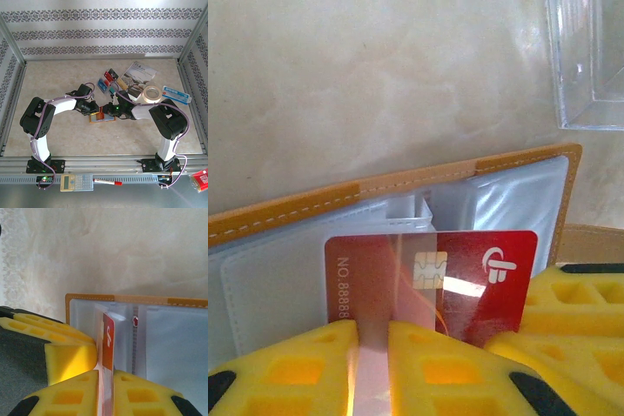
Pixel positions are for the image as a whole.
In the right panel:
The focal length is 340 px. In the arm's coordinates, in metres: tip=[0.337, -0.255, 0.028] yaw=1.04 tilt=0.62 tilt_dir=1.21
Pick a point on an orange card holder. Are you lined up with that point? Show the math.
Orange card holder: pixel (226, 234)
Spot straight below the gripper: (371, 336)
Offset right in the picture ≈ -0.031 m
Offset up in the picture ≈ 0.035 m
Picture right, in the arm's axes = (cos(yaw), sin(yaw)) = (cos(1.04), sin(1.04)) = (0.506, 0.862)
Picture up, in the arm's axes = (-sin(yaw), cos(yaw)) = (-0.862, 0.506)
Move = offset right * picture right + offset up * picture up = -0.031 * (0.506, 0.862) + 0.035 * (-0.862, 0.506) = (-0.046, -0.009) m
Goal = tip + move = (0.337, -0.255) + (-0.046, -0.009) = (0.291, -0.264) m
Distance to move = sqrt((-0.046)^2 + (-0.009)^2) = 0.047 m
Lined up (within 0.02 m)? 0.047 >= 0.02, so no
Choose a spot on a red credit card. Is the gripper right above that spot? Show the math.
Red credit card: pixel (487, 279)
Spot straight below the gripper: (371, 336)
Offset right in the picture ≈ 0.025 m
Offset up in the picture ≈ 0.017 m
Picture right, in the arm's axes = (cos(yaw), sin(yaw)) = (cos(1.04), sin(1.04)) = (0.506, 0.862)
Picture up, in the arm's axes = (-sin(yaw), cos(yaw)) = (-0.862, 0.506)
Move = offset right * picture right + offset up * picture up = 0.025 * (0.506, 0.862) + 0.017 * (-0.862, 0.506) = (-0.002, 0.030) m
Goal = tip + move = (0.337, -0.255) + (-0.002, 0.030) = (0.335, -0.225) m
Distance to move = sqrt((-0.002)^2 + 0.030^2) = 0.030 m
Lined up (within 0.02 m)? 0.030 >= 0.02, so no
